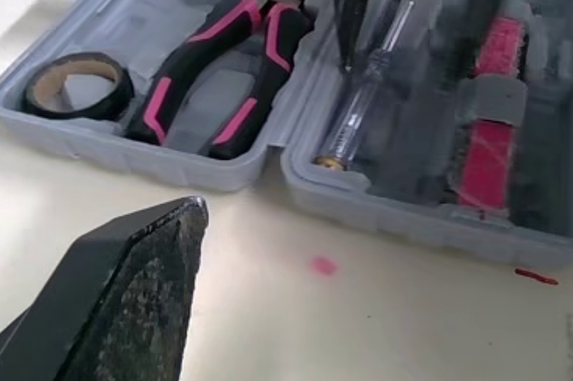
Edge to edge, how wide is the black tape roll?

45 mm.

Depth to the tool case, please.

305 mm.

